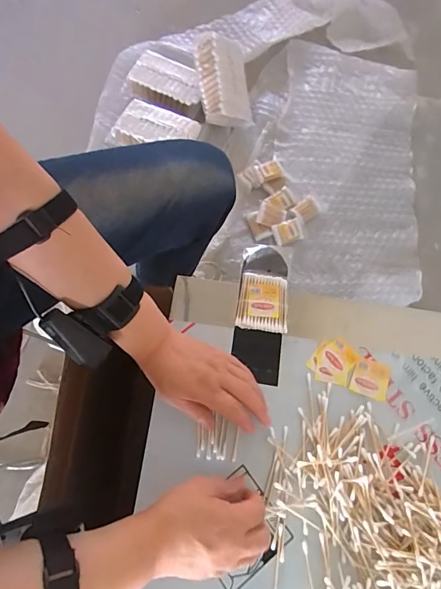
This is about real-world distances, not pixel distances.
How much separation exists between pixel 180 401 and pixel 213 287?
153 mm

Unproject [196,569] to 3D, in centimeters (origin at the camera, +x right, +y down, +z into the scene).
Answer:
(-2.3, 25.4, 36.6)

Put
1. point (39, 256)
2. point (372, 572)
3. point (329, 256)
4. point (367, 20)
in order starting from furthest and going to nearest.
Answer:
point (367, 20)
point (329, 256)
point (372, 572)
point (39, 256)

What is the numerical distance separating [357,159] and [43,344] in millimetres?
945

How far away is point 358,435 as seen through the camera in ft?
1.509

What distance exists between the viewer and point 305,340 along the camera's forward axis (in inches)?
19.63

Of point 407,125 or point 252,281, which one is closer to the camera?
point 252,281

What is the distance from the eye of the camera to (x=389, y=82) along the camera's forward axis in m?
1.150

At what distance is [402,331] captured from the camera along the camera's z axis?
1.650ft

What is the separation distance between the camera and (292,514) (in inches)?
17.28

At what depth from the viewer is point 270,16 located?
1207 millimetres

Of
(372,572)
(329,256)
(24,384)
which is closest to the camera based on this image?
(372,572)

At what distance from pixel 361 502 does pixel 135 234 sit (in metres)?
0.406

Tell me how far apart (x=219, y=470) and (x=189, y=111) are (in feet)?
3.000

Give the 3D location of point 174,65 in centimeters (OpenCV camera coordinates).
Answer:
(-12.6, -62.3, 108.0)

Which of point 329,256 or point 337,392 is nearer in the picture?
point 337,392

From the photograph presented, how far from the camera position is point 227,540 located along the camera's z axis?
0.365 meters

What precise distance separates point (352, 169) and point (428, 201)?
0.713ft

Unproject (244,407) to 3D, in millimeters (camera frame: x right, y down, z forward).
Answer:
(26, 123, 432)

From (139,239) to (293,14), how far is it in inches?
42.06

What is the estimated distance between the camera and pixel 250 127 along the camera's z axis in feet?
3.678

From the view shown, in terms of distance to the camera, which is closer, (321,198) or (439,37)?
(321,198)

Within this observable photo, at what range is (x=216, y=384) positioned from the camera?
1.401 feet
